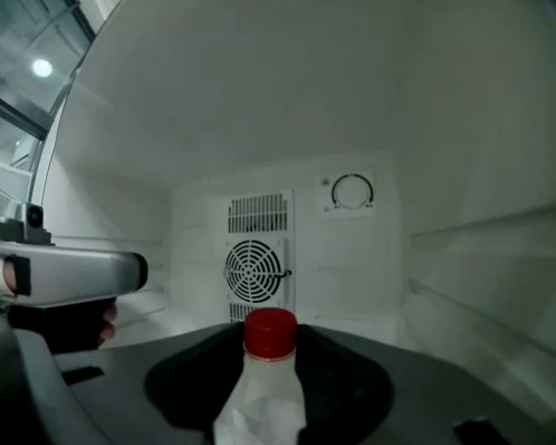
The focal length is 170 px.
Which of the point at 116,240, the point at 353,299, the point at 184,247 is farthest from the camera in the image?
the point at 184,247

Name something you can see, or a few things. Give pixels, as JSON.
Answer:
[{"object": "red-capped bottle", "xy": [264, 408]}]

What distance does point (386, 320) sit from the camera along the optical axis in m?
0.140

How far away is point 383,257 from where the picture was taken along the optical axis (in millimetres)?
157

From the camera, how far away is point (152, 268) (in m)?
0.235

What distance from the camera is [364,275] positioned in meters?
0.161

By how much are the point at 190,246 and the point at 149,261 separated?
0.077 meters

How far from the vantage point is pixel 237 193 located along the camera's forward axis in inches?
9.30

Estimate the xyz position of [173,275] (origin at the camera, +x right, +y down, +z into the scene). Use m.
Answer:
(-0.193, 0.094, 0.267)

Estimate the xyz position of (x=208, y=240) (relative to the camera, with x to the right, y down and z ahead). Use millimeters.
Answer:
(-108, 27, 246)

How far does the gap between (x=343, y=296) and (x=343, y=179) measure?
132 mm

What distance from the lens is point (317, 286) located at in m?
0.178

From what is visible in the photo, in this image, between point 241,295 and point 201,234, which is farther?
point 201,234

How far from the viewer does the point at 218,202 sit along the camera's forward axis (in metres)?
0.247

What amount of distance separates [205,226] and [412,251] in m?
0.267

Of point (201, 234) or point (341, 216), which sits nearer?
point (341, 216)

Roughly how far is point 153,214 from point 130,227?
0.048m

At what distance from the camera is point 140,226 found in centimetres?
22.4
